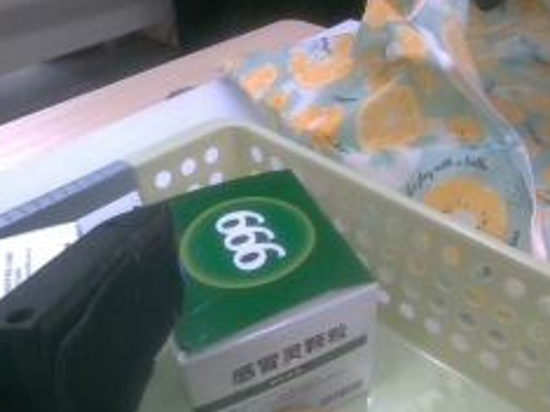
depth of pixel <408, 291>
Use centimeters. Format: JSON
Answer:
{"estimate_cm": 24.4}
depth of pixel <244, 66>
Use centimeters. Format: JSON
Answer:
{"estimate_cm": 48.9}
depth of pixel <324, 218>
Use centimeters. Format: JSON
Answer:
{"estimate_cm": 22.0}
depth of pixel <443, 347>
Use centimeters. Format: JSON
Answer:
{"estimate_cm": 24.2}
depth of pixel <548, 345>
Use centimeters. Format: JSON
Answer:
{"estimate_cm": 19.6}
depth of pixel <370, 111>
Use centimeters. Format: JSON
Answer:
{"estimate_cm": 33.4}
